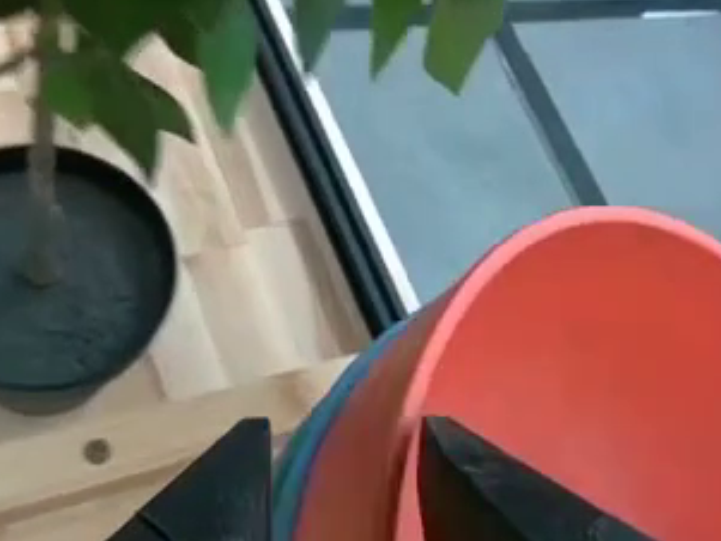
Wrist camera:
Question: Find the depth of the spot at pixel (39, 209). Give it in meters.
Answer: 0.29 m

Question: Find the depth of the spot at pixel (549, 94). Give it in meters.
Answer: 1.89 m

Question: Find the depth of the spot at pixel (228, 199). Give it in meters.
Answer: 0.49 m

